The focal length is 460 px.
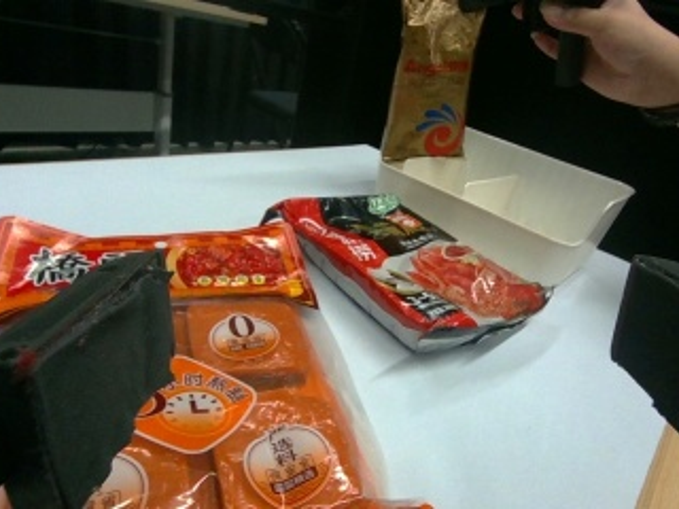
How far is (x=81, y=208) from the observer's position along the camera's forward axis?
14.38 inches

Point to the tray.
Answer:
(540,219)

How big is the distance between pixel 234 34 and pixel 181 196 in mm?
2237

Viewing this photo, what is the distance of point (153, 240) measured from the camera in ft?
1.050

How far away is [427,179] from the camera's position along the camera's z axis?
0.511m

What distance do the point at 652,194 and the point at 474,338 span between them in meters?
0.779

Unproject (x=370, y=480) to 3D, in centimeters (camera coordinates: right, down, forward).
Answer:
(1.2, 9.0, 18.2)

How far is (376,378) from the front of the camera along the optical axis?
0.266 meters

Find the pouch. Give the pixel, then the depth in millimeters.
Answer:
(431, 90), 457 millimeters

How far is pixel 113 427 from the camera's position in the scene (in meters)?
0.070

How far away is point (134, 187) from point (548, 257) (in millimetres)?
372

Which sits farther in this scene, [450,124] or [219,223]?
[450,124]

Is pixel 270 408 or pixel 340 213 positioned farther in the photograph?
pixel 340 213

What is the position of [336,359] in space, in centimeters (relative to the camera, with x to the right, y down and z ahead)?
(-0.2, 5.9, 25.8)

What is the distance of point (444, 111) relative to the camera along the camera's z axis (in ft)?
1.546

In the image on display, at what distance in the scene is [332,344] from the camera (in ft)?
0.881

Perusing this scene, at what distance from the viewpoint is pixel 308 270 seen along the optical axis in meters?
0.357

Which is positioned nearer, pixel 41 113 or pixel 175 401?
pixel 175 401

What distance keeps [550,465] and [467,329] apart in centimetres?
8.2
